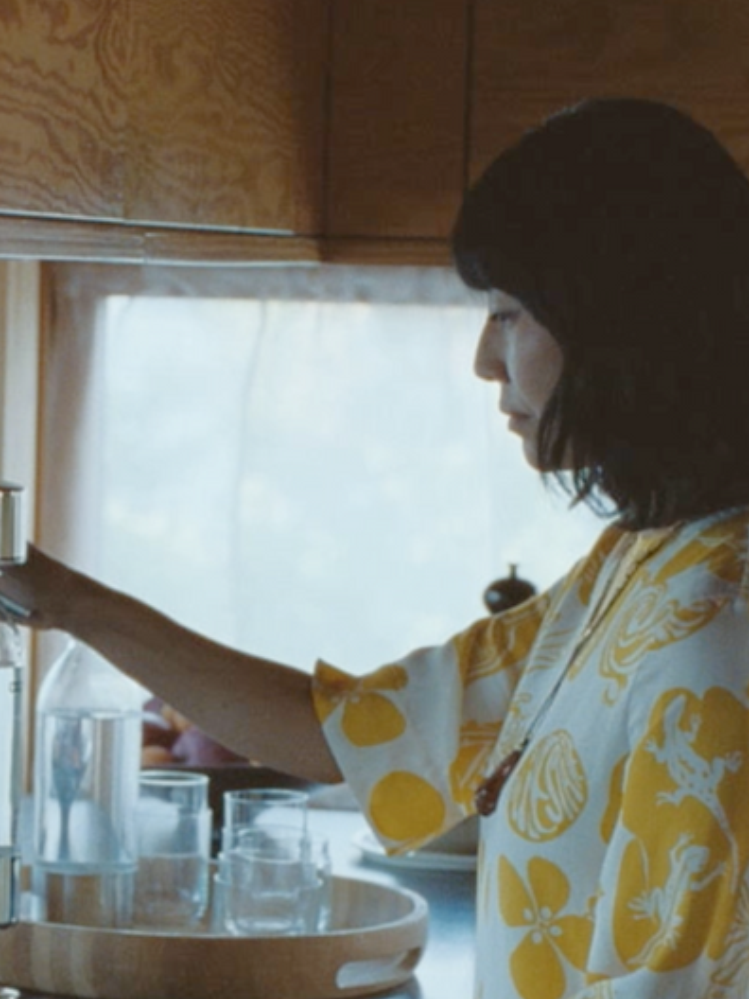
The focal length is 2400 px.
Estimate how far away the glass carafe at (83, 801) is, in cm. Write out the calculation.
Opposite edges: (89, 648), (73, 924)
Real size ≈ 25.6 cm
Size in the image = √((89 - 73)² + (924 - 648)²) = 276 px
Depth = focal length × real size / size in the image = 2400 × 25.6 / 276 = 222.6 cm
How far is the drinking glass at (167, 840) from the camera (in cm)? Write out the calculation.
Opposite edges: (175, 771), (170, 928)
Real size ≈ 14.7 cm
Size in the image = √((175 - 170)² + (928 - 771)²) = 157 px
Depth = focal length × real size / size in the image = 2400 × 14.7 / 157 = 224.7 cm
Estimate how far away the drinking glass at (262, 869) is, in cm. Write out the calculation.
Opposite edges: (268, 787), (268, 934)
Real size ≈ 12.7 cm
Size in the image = 934 - 787 = 147 px
Depth = focal length × real size / size in the image = 2400 × 12.7 / 147 = 207.3 cm
